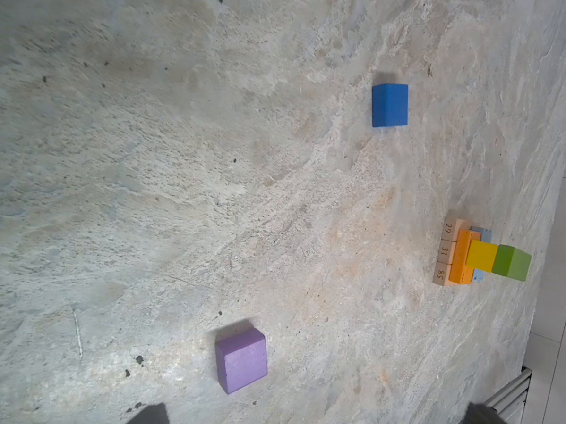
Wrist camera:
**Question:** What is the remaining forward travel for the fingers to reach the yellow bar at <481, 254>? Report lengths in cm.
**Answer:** approximately 24.0cm

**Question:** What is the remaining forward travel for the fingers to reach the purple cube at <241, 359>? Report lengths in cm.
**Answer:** approximately 9.0cm

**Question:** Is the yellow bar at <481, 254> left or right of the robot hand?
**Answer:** right

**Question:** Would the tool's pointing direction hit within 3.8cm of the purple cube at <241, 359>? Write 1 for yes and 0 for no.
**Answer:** 0

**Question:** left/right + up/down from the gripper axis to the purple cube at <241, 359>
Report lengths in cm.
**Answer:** 4.7cm to the left / 6.9cm down

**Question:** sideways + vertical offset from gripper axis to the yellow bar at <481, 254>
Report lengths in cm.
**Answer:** 18.5cm to the right / 8.2cm down

